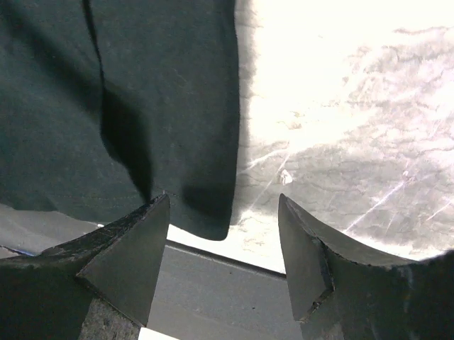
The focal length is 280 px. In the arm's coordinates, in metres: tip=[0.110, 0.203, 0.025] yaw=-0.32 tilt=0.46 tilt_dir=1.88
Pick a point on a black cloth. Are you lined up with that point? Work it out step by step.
Black cloth: at (120, 97)
Where the gripper would land: (229, 191)
Error right in the image ≈ -0.061 m
Error up in the image ≈ 0.050 m
Image right, in the arm's axes = (cos(yaw), sin(yaw)) = (cos(-0.32), sin(-0.32)) = (0.949, -0.315)
Image up, in the arm's axes = (-sin(yaw), cos(yaw)) = (0.315, 0.949)
Move = error right * image right + error up * image up = -0.061 * (0.949, -0.315) + 0.050 * (0.315, 0.949) = (-0.042, 0.067) m
New position = tip + move = (0.110, 0.203) + (-0.042, 0.067) = (0.068, 0.270) m
Distance to move = sqrt((-0.042)^2 + 0.067^2) = 0.079 m
Lined up (within 0.02 m)? 0.079 >= 0.02, so no
